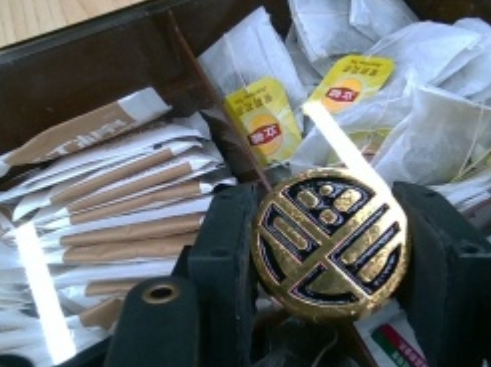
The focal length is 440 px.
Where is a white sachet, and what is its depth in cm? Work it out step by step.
Pixel: (426, 148)
Edge pixels: (400, 123), (468, 161)
Apparent size = √((468 − 400)² + (161 − 123)²) = 78 px
Real size ≈ 2.5 cm
Depth = focal length × real size / apparent size = 440 × 2.5 / 78 = 14.1 cm
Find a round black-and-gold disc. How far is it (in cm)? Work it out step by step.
Pixel: (330, 250)
Edge pixels: (331, 170), (331, 320)
Apparent size = 320 − 170 = 150 px
Real size ≈ 3.2 cm
Depth = focal length × real size / apparent size = 440 × 3.2 / 150 = 9.4 cm
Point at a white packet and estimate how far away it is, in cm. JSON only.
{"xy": [138, 108], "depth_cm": 15.7}
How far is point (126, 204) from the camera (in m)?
0.142
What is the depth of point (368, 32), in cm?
18.0
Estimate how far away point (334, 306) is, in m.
0.081
